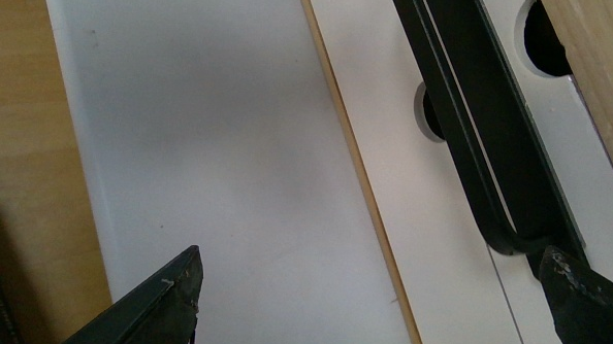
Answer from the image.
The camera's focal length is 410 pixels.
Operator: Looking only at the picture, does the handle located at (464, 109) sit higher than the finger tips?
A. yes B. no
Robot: A
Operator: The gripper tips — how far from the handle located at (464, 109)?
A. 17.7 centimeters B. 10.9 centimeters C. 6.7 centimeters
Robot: B
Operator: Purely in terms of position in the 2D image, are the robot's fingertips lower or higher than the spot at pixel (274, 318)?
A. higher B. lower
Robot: A
